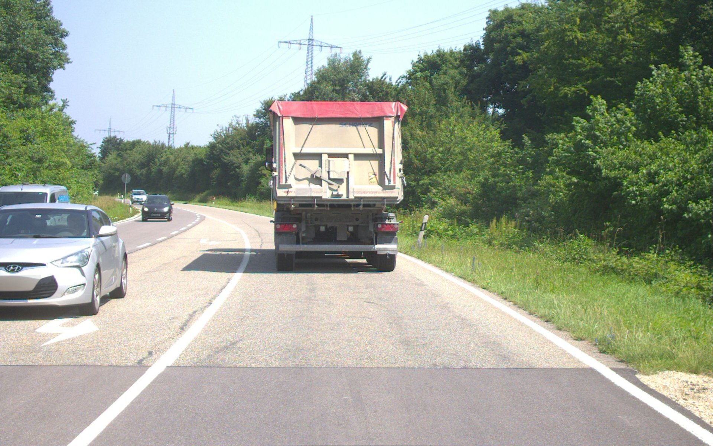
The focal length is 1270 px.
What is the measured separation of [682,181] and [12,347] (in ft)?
54.9

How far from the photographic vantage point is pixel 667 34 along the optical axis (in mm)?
40435

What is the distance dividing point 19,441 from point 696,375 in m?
6.16

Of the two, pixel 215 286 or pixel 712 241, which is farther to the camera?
pixel 712 241

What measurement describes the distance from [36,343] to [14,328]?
1450mm

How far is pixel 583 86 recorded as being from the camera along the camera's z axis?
151ft

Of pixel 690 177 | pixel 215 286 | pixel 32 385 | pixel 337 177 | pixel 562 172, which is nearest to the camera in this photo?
pixel 32 385

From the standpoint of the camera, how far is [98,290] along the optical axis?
639 inches

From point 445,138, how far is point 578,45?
19.5 m

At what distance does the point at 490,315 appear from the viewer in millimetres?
16512

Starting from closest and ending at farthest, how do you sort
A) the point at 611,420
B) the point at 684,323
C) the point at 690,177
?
the point at 611,420 → the point at 684,323 → the point at 690,177

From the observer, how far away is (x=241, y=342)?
1319 cm

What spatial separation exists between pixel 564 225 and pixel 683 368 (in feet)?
89.3

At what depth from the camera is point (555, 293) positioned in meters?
18.8

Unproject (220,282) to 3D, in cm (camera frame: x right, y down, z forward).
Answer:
(-229, 109, 2184)

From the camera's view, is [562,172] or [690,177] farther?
[562,172]

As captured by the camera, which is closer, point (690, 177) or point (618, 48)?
point (690, 177)

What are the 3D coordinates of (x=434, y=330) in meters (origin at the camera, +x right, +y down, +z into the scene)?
(0.92, 1.27, 14.52)

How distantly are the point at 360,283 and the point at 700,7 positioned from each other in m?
21.8

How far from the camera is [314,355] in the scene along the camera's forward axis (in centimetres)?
1215

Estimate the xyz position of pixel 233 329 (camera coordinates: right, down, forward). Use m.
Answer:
(-1.37, 1.25, 14.42)

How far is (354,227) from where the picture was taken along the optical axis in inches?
977

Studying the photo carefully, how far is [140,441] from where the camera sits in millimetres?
7961
